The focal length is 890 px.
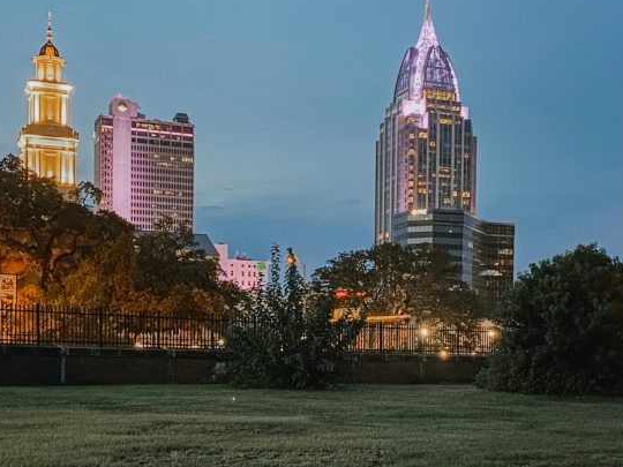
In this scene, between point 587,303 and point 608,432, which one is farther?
point 587,303

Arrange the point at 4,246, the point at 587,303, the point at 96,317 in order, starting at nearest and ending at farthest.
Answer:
1. the point at 587,303
2. the point at 96,317
3. the point at 4,246

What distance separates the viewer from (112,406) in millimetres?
12916

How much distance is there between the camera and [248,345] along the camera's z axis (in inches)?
794

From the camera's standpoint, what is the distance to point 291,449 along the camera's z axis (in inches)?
329

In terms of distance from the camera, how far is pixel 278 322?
20.3 meters

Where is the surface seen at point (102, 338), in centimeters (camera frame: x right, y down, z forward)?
(-551, 276, 2363)

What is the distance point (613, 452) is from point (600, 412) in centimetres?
576

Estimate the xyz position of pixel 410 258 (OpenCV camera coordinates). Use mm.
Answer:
(5644, 1454, 50982)

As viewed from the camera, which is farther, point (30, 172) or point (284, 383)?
point (30, 172)

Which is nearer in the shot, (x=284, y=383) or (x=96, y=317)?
(x=284, y=383)

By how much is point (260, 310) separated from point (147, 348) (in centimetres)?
338

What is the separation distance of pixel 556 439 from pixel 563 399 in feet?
27.8

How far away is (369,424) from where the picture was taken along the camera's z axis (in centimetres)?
1101

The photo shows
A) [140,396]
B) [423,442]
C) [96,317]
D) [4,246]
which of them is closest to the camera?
[423,442]

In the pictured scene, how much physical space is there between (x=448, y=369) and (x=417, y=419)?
15.0 meters

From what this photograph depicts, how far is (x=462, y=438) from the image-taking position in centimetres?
951

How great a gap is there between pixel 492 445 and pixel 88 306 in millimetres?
27041

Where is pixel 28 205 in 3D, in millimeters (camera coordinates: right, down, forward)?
(-12068, -1176, 38436)

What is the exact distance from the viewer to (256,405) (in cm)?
1399

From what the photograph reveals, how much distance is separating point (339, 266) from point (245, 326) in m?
31.2

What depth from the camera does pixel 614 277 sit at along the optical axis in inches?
775

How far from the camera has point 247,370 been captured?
20070 millimetres
